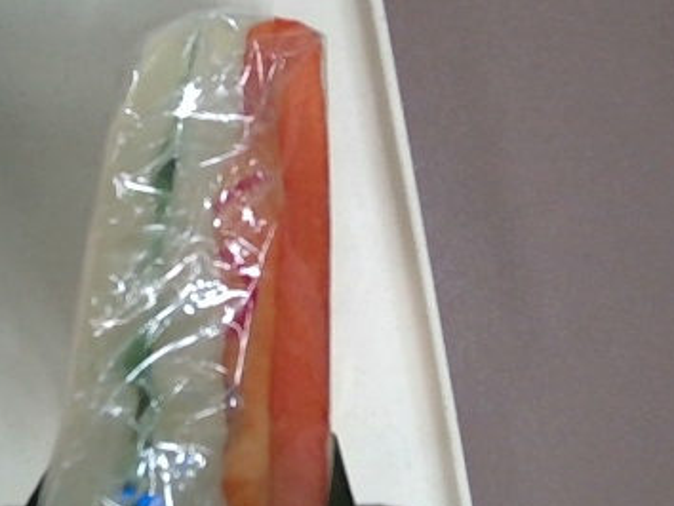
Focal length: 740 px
[request] How big a vertical shift, in the gripper's frame, aims the gripper at the sandwich at column 206, row 345?
[reply] Up by 3.7 centimeters.
